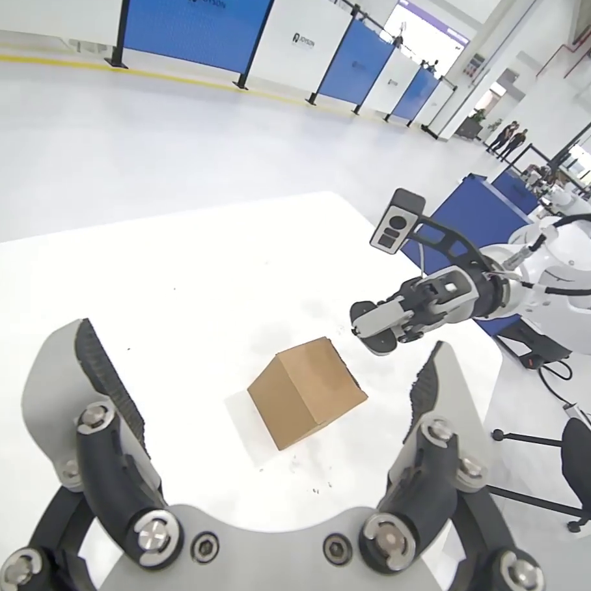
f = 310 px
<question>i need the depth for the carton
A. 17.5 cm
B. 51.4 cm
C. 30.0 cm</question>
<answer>C</answer>
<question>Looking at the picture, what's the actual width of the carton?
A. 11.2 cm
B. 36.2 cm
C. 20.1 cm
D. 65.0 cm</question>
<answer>A</answer>
